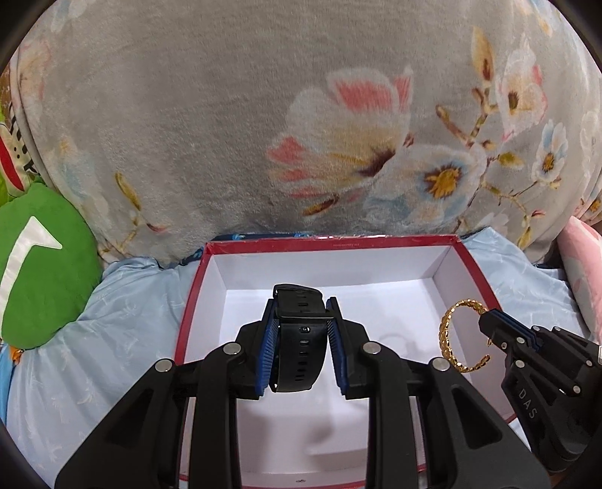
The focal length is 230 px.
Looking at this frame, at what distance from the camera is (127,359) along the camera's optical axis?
21.9 centimetres

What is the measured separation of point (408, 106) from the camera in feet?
0.714

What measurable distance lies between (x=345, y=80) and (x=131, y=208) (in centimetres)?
34.5

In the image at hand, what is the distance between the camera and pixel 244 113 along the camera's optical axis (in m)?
0.218

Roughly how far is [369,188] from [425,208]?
111mm

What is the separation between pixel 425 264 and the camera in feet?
0.967

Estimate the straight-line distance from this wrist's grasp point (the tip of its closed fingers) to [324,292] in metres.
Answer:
0.182

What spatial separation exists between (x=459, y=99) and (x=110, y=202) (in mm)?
528

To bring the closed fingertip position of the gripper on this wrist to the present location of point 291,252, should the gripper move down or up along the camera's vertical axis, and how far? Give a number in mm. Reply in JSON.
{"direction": "up", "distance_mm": 25}

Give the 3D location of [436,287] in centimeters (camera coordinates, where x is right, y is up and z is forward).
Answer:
(20.8, -6.7, 30.7)

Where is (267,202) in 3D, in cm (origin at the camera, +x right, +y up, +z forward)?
(-4.7, 5.8, 31.6)

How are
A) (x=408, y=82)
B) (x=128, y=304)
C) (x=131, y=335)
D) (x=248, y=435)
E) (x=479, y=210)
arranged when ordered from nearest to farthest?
(x=248, y=435) < (x=408, y=82) < (x=131, y=335) < (x=128, y=304) < (x=479, y=210)

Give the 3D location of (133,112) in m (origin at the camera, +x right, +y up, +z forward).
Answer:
(-0.201, 0.158, 0.189)

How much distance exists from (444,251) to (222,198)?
1.048ft

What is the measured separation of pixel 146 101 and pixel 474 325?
478 millimetres

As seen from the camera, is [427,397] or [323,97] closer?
[427,397]

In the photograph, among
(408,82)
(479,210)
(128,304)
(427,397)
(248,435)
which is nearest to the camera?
(427,397)

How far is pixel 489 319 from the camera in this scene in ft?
0.416

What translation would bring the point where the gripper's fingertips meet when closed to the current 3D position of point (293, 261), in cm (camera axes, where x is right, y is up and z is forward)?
(-0.9, 1.4, 14.4)

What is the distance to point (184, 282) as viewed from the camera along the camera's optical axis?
12.47 inches

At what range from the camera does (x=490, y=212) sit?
350mm

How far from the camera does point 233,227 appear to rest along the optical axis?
348 millimetres

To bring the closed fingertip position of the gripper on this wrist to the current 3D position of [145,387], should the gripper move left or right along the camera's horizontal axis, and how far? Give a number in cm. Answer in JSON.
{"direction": "left", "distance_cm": 4.8}

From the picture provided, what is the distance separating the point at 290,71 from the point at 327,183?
0.153 meters

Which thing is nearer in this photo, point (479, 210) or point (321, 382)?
point (321, 382)

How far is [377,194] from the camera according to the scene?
32.0cm

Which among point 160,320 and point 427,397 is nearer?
point 427,397
